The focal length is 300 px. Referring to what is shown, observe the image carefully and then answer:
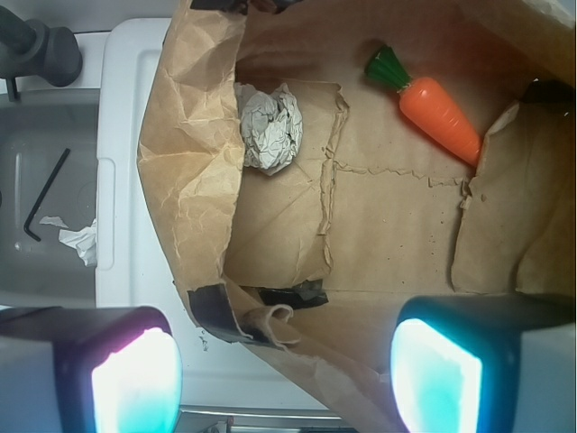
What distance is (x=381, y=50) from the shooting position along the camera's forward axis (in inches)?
7.36

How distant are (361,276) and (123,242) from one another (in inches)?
7.39

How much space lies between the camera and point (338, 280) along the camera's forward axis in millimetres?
224

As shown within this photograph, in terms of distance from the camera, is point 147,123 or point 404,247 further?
point 404,247

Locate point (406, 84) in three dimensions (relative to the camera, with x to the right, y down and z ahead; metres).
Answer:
(0.089, -0.092, 0.195)

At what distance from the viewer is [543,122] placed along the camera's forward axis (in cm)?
20.0

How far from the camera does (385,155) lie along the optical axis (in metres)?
0.215

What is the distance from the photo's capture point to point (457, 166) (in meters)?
0.215

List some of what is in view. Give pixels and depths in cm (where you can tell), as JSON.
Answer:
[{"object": "paper scrap", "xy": [79, 242]}, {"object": "opened brown paper bag", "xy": [194, 163], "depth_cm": 11.7}, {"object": "crumpled grey-white paper ball", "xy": [270, 126], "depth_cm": 17.9}, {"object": "Allen key", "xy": [43, 194]}, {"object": "carrot", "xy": [439, 112], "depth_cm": 19.0}]

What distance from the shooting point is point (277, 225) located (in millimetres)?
220

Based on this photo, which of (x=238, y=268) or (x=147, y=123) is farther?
(x=238, y=268)

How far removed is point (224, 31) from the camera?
4.09 inches

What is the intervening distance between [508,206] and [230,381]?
256 millimetres

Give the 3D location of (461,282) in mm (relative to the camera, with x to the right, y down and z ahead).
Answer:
(144, 48, 222)

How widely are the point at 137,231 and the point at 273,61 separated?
162 millimetres

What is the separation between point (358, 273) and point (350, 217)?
0.043 metres

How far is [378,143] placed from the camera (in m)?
0.214
